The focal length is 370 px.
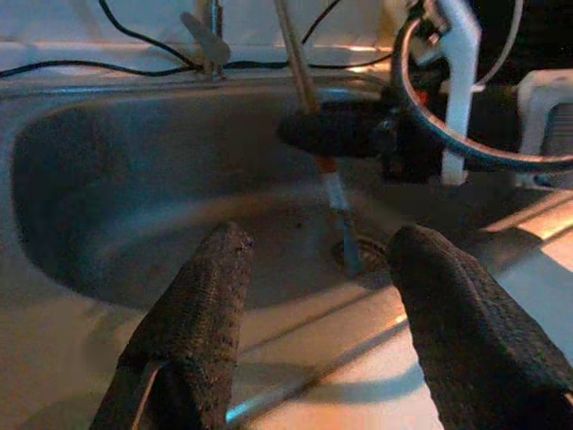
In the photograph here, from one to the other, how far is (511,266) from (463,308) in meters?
0.142

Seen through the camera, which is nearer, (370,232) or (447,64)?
(447,64)

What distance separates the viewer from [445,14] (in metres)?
0.166

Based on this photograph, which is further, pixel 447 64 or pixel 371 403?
pixel 447 64

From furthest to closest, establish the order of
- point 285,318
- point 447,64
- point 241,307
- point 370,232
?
point 370,232
point 447,64
point 285,318
point 241,307

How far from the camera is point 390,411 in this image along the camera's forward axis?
0.116m

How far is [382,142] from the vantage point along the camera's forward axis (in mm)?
194

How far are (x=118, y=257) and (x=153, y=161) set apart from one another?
0.388 ft

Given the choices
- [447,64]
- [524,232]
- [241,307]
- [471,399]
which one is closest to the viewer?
[471,399]

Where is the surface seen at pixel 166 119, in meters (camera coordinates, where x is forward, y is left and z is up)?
(0.425, 0.141, 0.112)

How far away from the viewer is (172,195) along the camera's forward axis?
1.533 ft

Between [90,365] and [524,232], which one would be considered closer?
[90,365]

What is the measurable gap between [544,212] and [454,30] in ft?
0.457

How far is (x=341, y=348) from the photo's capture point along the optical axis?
133mm

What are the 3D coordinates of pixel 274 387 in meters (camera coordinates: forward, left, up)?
(0.118, 0.004, -0.056)

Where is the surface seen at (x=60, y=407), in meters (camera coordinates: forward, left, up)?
(0.108, 0.067, -0.057)

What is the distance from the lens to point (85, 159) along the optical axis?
37.2 centimetres

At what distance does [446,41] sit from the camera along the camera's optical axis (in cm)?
17.2

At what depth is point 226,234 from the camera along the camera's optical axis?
0.314 ft

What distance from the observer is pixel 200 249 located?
0.087 metres

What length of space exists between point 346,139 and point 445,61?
6.3cm

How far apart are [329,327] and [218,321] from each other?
80mm

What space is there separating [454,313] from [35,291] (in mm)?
154
